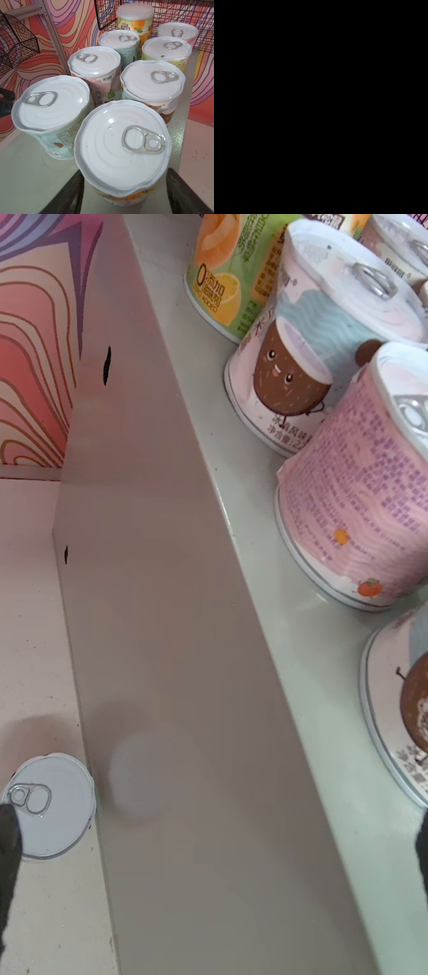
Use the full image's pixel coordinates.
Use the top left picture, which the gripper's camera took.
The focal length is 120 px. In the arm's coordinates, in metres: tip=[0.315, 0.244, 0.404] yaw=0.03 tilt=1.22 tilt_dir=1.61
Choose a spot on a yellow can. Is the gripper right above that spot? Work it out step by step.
Yellow can: pixel (121, 146)
Where the gripper would land: (121, 175)
Error right in the image ≈ 0.000 m
Error up in the image ≈ 0.014 m
Image right, in the arm's axes = (cos(yaw), sin(yaw)) = (cos(0.03), sin(0.03)) = (1.000, 0.030)
Image up, in the arm's axes = (-sin(yaw), cos(yaw)) = (-0.030, 1.000)
Move = error right * image right + error up * image up = 0.000 * (1.000, 0.030) + 0.014 * (-0.030, 1.000) = (0.000, 0.014) m
Goal = tip + move = (0.315, 0.244) + (0.000, 0.014) = (0.315, 0.258) m
Distance to move = sqrt(0.000^2 + 0.014^2) = 0.014 m
Lined up (within 0.02 m)? 0.014 < 0.02, so yes
